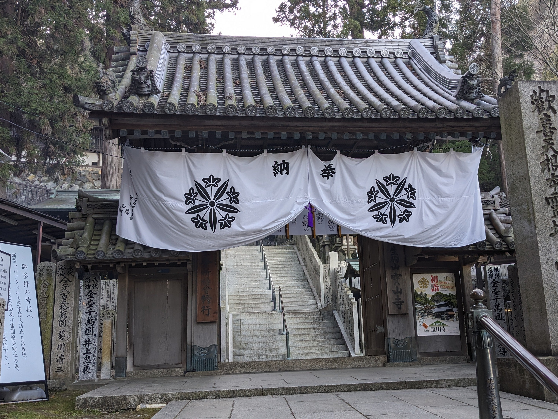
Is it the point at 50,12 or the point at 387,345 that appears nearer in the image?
the point at 387,345

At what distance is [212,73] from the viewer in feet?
37.8

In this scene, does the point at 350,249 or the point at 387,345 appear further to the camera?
the point at 350,249

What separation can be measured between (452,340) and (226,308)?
27.2 ft

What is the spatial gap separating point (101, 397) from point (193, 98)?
5.27 m

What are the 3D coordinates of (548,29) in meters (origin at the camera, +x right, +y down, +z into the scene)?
(10.57, -7.05, 19.08)

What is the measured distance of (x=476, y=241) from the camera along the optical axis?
33.6 ft

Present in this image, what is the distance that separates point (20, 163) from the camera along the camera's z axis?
1906cm

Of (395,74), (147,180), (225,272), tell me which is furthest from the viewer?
(225,272)

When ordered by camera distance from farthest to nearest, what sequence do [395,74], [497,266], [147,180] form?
[497,266], [395,74], [147,180]

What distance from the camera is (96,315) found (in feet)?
34.9

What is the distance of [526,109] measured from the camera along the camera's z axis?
7.27m

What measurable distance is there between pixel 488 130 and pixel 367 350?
5.81 metres

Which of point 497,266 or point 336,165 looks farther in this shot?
point 497,266

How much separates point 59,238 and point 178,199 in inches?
471

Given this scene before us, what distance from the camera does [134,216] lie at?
9.88 m

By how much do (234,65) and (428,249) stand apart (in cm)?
643

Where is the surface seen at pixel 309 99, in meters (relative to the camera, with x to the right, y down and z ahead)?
(0.65, -2.31, 10.52)

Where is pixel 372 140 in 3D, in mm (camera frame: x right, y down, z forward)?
(2077, -1522, 11060)

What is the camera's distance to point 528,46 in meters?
21.8

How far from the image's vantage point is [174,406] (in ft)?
23.3

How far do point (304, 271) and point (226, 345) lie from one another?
917 cm

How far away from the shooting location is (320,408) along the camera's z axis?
644 cm
